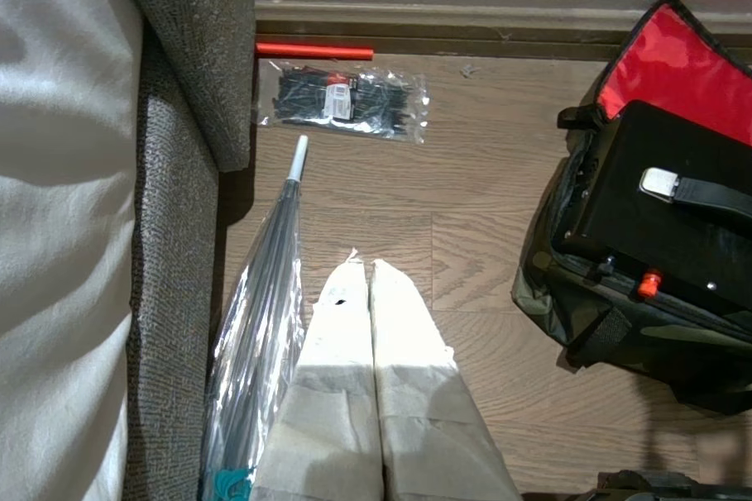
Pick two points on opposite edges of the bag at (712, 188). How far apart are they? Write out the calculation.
Physical size ~ 42.6 cm
Edge pixels: (661, 382), (745, 65)
Apparent size = sqrt((745 - 661)**2 + (382 - 65)**2) = 328 px
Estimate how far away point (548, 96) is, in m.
0.736
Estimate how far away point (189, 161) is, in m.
0.467
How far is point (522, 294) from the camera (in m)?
0.677
